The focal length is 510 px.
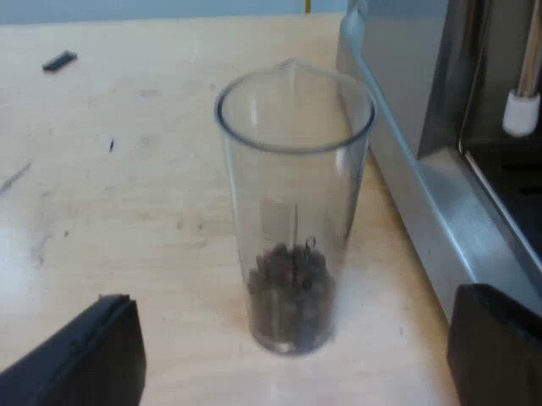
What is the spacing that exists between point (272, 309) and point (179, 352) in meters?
0.051

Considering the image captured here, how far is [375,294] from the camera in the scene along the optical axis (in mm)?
255

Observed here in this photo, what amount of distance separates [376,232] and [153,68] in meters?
0.249

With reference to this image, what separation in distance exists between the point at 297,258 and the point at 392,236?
113 mm

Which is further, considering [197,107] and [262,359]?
[197,107]

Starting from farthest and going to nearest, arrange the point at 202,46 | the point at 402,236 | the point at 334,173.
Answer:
1. the point at 202,46
2. the point at 402,236
3. the point at 334,173

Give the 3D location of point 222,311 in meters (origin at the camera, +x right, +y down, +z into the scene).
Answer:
(-0.027, 0.046, 0.247)

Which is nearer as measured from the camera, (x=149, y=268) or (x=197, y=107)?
(x=149, y=268)

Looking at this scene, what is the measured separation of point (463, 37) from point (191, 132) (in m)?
0.200

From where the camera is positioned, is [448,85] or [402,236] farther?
[402,236]

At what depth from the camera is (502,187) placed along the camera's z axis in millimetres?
228

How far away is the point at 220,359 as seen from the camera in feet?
0.747

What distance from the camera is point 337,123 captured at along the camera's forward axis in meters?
0.186

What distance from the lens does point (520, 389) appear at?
0.089 meters

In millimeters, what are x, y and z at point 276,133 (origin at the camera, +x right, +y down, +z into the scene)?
(0, -32, 196)

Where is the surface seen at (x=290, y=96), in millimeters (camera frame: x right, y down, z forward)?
(5, -44, 191)

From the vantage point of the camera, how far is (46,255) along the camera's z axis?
0.898ft

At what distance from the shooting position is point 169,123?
368 millimetres

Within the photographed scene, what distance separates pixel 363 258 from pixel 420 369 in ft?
0.221

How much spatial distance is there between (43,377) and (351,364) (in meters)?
0.165

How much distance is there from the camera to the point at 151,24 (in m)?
0.492

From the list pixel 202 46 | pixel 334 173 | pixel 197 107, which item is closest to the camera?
pixel 334 173

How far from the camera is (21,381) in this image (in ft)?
0.264
